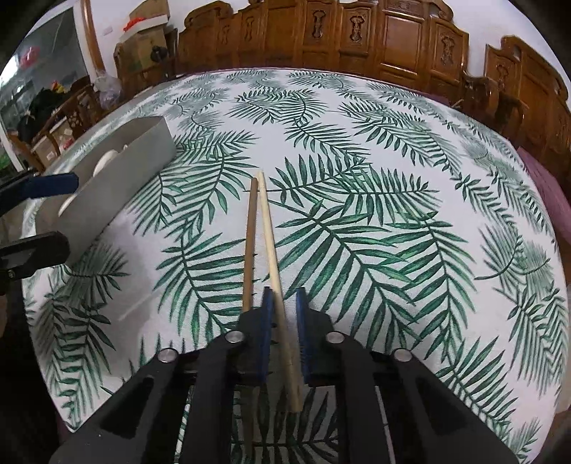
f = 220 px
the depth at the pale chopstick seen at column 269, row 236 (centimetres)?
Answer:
16.0 cm.
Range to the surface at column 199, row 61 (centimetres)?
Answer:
121.7 cm.
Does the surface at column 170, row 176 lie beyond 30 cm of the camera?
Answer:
No.
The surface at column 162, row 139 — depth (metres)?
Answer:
0.210 m.
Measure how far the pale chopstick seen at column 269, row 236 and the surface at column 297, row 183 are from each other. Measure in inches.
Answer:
2.5 in.
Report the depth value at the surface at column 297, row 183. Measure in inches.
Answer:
7.6 in.
